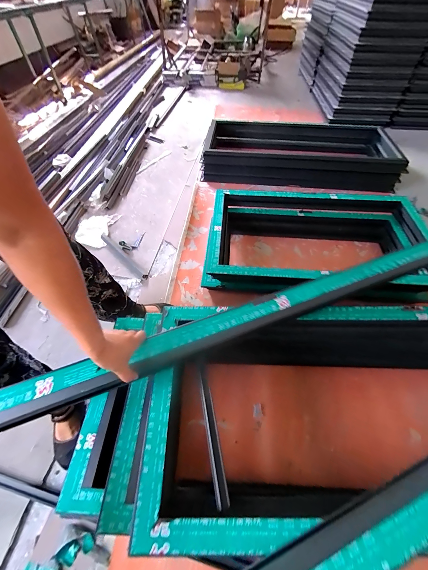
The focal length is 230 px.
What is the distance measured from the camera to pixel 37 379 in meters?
0.475

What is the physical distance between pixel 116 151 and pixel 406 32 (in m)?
2.208

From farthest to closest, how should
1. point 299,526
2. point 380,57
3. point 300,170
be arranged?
point 380,57 → point 300,170 → point 299,526

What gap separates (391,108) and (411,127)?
0.253 meters

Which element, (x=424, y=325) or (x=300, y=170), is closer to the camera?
(x=424, y=325)

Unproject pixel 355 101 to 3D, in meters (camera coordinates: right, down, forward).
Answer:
(1.251, -1.622, 2.042)

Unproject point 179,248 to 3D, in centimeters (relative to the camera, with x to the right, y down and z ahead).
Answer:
(-17.9, -19.1, 121.8)

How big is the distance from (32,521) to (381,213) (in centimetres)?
180.2

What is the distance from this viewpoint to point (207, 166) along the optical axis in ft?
5.173

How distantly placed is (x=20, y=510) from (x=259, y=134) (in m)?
2.357

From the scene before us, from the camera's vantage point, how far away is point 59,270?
1.017ft

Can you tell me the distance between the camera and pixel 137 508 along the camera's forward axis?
42.1 centimetres

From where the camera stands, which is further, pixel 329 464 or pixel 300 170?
pixel 300 170

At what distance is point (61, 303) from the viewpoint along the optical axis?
0.336 meters

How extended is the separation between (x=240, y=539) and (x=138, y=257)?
43.67 inches

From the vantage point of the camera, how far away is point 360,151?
1748 mm

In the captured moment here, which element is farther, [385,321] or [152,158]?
[152,158]

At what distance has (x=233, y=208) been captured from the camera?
1234mm

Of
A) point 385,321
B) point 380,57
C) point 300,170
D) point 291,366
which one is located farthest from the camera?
point 380,57

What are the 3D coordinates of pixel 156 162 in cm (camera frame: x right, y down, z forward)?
(-45.3, -96.7, 183.2)

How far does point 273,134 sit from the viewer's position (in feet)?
5.955

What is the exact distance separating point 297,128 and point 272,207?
39.27 inches

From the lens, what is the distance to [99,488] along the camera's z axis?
0.538 m
